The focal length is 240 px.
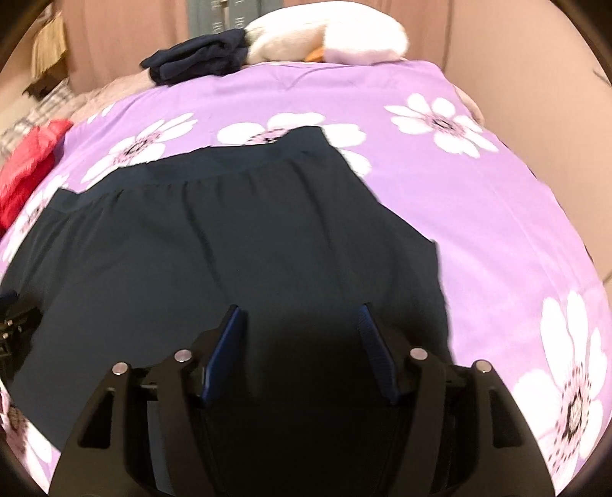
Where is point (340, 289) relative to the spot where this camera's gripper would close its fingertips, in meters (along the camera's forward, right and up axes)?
(0.003, 0.020, 0.014)

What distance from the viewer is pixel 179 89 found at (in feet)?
1.396

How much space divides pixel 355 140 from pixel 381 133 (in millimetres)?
57

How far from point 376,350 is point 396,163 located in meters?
0.239

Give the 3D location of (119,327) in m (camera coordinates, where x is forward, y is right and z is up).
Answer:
(0.116, -0.123, -0.051)

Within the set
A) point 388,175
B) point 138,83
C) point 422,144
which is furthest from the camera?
point 138,83

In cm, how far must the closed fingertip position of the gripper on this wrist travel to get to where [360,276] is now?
3.9

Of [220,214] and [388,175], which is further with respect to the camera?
[388,175]

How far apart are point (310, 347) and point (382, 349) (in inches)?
1.72

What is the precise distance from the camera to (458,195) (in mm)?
219

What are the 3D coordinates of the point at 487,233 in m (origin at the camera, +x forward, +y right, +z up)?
(0.183, 0.184, 0.017)

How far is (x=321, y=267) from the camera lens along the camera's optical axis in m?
0.140

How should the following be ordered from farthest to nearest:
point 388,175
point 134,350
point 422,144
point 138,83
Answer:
point 138,83 → point 422,144 → point 388,175 → point 134,350

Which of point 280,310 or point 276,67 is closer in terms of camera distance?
point 280,310

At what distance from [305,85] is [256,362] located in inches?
21.31

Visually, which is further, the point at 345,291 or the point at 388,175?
the point at 388,175

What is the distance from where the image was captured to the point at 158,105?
1.389 ft

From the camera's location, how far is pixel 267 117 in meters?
0.359

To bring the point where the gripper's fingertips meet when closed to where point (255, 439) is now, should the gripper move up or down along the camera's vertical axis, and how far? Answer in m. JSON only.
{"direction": "down", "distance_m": 0.056}

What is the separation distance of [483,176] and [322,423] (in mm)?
342

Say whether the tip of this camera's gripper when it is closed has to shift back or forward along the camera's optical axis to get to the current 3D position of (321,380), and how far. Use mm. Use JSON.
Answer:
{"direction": "back", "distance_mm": 25}

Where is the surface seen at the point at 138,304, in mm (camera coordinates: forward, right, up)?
(126, -109, -36)

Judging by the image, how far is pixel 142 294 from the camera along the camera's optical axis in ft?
0.428

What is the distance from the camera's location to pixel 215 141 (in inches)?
12.17

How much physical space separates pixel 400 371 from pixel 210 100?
58.4cm

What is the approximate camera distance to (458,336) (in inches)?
5.08

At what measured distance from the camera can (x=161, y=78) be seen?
0.435 m
